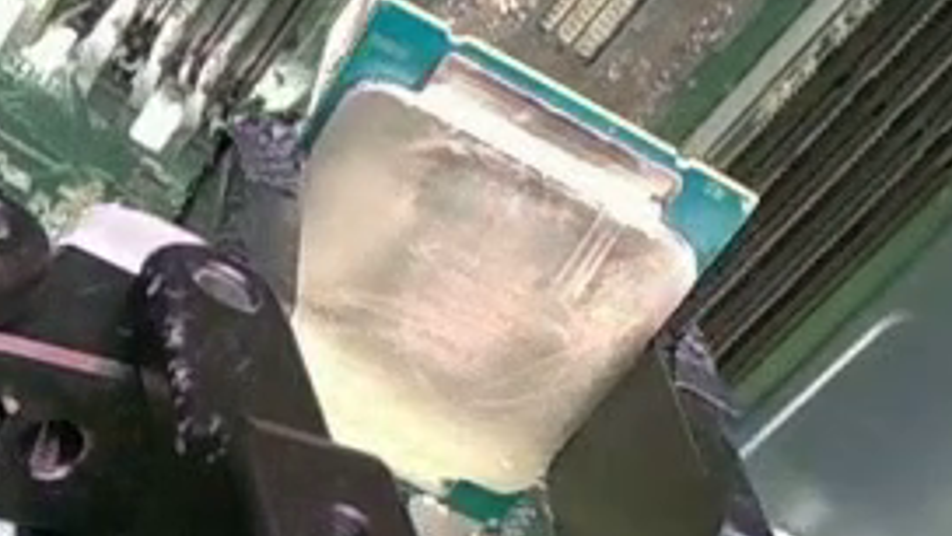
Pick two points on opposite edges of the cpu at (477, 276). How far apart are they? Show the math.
Actual span: about 4.1 cm
Opposite edges: (301, 177), (627, 362)
Span in pixels = sqrt((627 - 301)^2 + (362 - 177)^2) = 375 px
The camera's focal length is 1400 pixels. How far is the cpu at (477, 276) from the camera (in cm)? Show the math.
Distance = focal length * actual span / span in pixels = 1400 * 4.1 / 375 = 15.3 cm
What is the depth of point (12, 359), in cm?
10.1
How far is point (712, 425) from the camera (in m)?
0.141
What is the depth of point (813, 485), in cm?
28.9
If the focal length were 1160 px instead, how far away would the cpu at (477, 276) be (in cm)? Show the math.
Distance = focal length * actual span / span in pixels = 1160 * 4.1 / 375 = 12.7 cm
